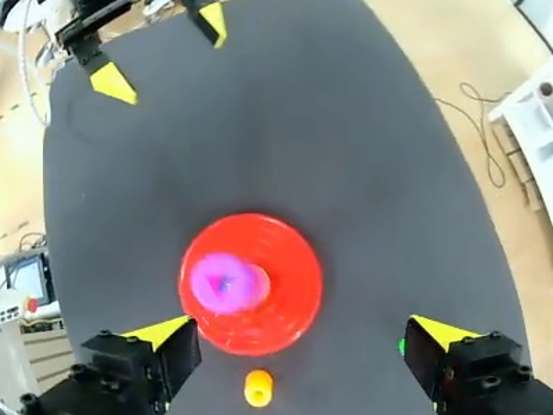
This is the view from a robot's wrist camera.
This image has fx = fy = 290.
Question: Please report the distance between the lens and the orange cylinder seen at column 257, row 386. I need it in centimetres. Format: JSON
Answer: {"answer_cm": 27.1}

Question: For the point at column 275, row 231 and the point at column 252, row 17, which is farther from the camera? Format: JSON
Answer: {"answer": "point at column 252, row 17"}

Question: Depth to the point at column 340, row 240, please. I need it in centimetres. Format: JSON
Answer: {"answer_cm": 36.7}

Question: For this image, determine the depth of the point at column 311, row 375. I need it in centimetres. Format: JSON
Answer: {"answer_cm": 32.2}

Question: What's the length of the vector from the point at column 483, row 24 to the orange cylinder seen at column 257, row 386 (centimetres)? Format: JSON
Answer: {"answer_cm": 265.4}

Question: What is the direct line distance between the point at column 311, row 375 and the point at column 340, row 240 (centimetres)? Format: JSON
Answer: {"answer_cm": 18.0}

